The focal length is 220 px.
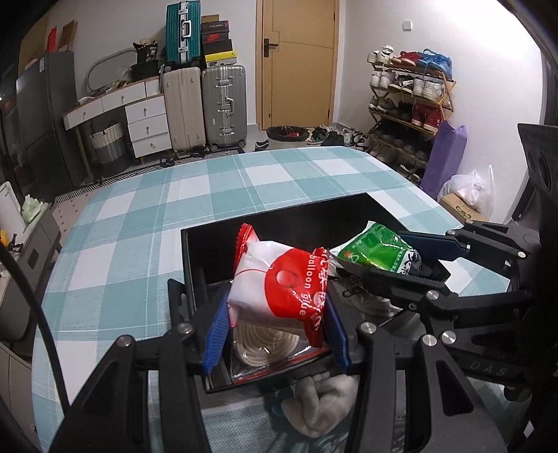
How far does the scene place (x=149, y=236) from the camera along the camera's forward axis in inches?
9.97

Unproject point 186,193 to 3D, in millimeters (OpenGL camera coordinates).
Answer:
(-154, 65, -335)

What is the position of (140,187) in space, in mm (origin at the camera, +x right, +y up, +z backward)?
(-272, 88, -356)

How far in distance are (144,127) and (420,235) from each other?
1.883 metres

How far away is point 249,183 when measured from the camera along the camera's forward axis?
0.361 meters

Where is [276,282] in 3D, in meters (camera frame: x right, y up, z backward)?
(-0.001, -0.025, -0.106)

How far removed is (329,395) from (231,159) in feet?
1.481

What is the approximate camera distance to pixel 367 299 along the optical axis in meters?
0.144

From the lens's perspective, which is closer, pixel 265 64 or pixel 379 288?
pixel 379 288

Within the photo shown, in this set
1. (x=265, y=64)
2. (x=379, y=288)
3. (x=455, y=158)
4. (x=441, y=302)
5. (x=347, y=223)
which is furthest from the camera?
(x=265, y=64)

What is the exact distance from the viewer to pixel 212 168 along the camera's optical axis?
41.0cm

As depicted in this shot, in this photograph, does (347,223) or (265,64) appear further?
(265,64)

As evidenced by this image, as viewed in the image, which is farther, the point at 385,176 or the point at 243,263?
the point at 385,176

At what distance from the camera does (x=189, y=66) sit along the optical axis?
118.9cm

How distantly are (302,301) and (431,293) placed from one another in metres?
0.071

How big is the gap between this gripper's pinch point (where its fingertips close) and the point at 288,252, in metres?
0.027

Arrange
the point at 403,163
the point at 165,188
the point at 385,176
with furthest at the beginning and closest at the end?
the point at 403,163, the point at 385,176, the point at 165,188

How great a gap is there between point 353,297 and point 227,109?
5.661ft

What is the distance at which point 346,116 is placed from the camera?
6.958 feet

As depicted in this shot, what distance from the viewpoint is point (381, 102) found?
51.25 inches

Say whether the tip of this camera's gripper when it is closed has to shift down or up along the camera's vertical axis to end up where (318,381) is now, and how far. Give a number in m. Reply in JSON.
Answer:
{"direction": "down", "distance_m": 0.065}

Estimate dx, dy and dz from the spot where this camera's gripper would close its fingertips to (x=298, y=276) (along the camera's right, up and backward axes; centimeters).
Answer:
(1.1, 1.2, 2.2)

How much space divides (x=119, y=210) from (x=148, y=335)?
9.98 inches

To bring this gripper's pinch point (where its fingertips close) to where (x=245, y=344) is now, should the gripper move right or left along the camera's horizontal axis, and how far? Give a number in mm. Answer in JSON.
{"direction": "left", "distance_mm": 23}

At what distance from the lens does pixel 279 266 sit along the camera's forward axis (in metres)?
0.112

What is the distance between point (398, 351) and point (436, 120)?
1492 mm

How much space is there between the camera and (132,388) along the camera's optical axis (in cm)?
4.3
